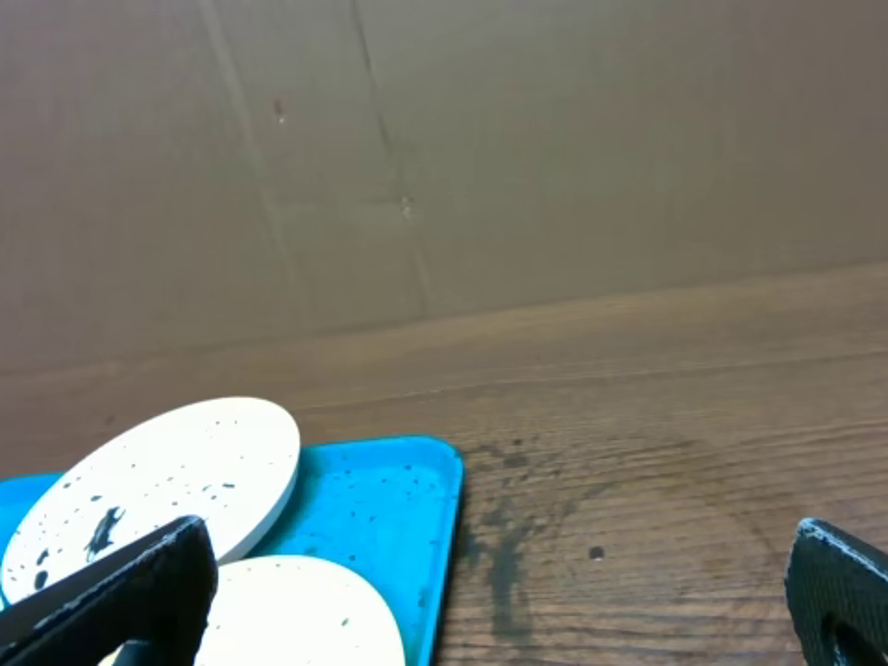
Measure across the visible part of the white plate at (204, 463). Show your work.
Actual size ≈ 18.8 cm
Opposite edges: (24, 518), (297, 465)
Apparent size = √((297 − 24)² + (518 − 465)²) = 278 px
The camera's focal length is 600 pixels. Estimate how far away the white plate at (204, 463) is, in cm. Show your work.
Distance from the camera = focal length × actual size ÷ apparent size = 600 × 18.8 ÷ 278 = 40.6 cm
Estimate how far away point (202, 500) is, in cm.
40.1
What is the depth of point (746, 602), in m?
0.279
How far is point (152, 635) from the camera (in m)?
0.080
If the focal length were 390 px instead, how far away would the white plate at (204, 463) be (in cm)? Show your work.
Distance from the camera = focal length × actual size ÷ apparent size = 390 × 18.8 ÷ 278 = 26.4 cm
